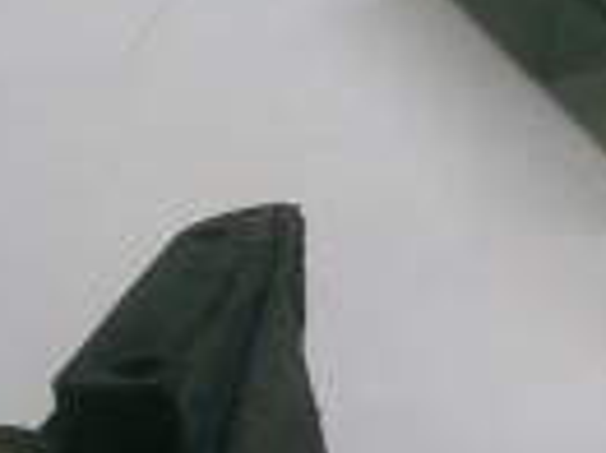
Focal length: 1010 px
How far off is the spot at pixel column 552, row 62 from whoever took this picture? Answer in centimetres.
25.8
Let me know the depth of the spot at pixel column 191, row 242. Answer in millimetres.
106
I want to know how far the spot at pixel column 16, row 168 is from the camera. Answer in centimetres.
24.1
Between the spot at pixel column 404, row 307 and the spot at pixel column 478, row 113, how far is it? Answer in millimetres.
71
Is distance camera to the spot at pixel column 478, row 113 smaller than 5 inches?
No
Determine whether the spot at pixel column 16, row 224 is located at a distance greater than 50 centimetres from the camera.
No
